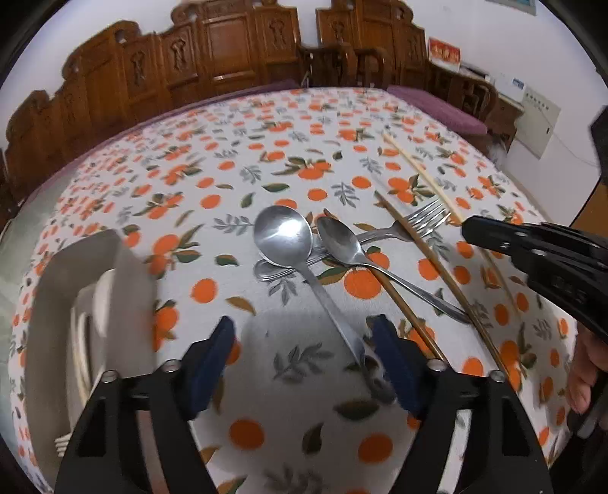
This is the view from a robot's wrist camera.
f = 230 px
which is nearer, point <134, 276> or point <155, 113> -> Point <134, 276>.
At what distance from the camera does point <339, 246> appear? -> Looks like 167 millimetres.
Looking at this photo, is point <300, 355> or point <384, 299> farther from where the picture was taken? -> point <384, 299>
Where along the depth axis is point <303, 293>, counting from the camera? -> That's 162 millimetres.
